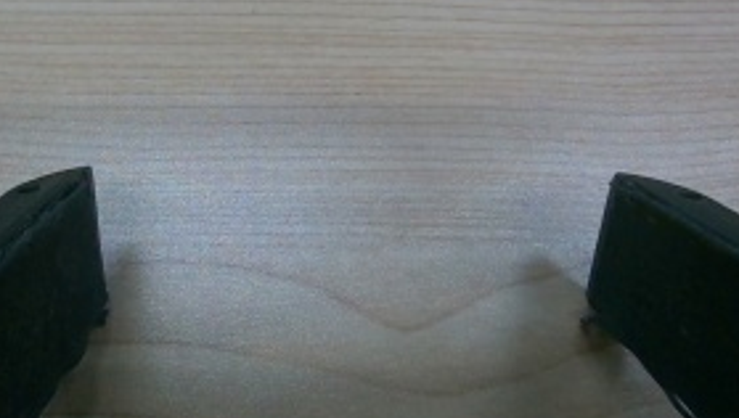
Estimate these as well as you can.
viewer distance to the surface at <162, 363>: 9.2 cm
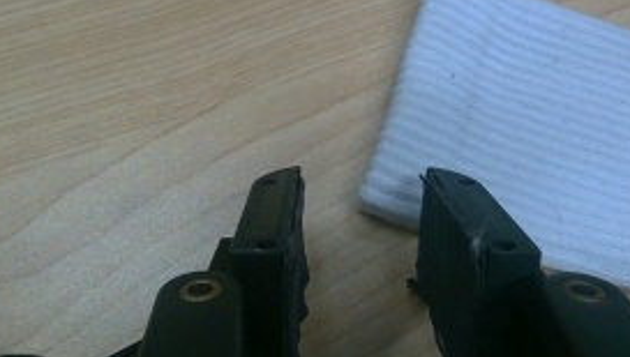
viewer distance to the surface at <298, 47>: 13.6 cm
